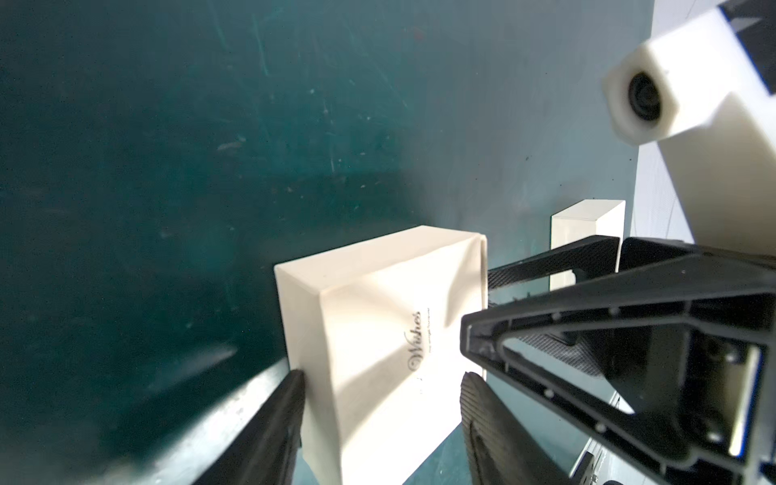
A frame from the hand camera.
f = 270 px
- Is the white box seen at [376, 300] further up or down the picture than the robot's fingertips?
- up
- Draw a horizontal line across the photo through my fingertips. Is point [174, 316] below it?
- no
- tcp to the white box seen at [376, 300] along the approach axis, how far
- 0.3 in
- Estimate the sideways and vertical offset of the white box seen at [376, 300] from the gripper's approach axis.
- left: 0.1 in, up: 1.2 in
